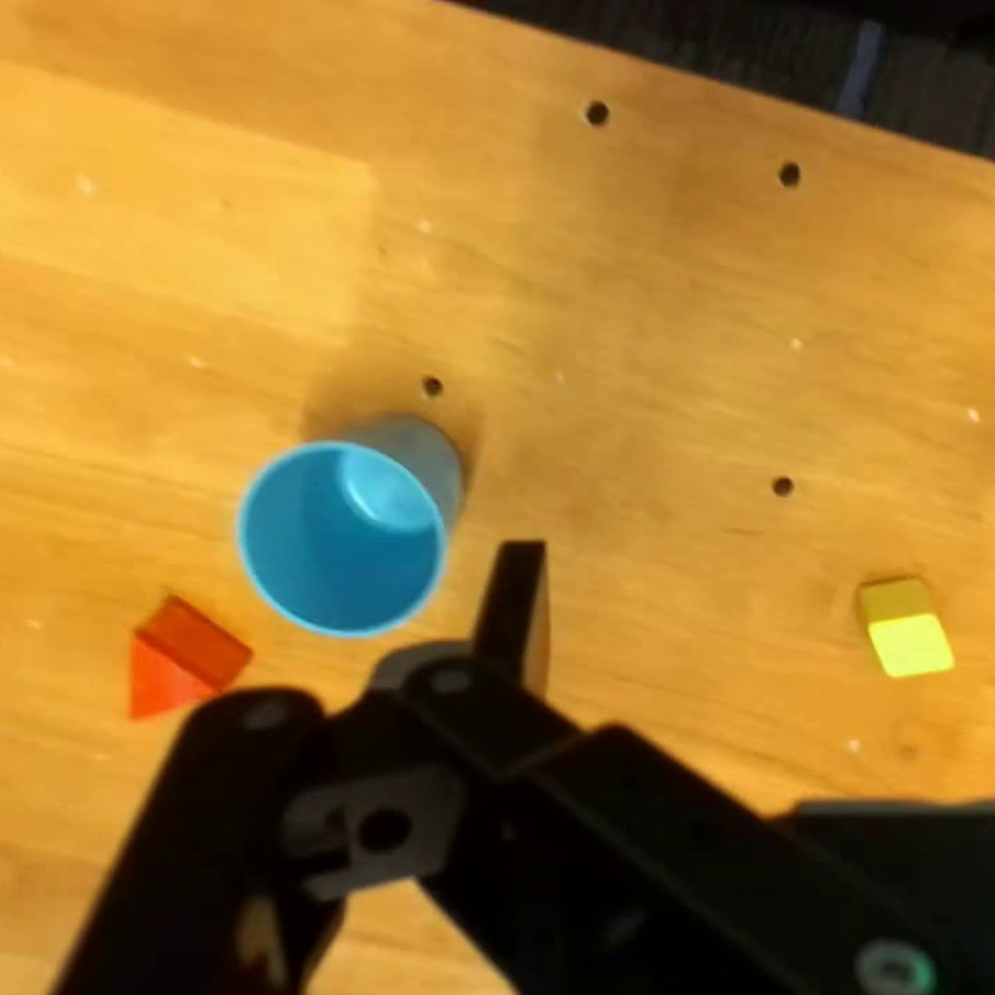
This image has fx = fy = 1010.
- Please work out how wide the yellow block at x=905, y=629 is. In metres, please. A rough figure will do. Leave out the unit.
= 0.03
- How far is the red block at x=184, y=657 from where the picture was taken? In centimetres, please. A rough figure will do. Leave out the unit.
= 46
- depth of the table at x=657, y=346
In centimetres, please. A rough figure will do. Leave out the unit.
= 44
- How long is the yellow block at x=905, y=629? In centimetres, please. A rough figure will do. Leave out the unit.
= 5
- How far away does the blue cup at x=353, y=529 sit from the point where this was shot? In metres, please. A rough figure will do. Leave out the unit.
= 0.45
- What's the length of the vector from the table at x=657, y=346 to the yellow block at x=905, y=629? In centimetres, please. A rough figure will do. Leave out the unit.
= 16
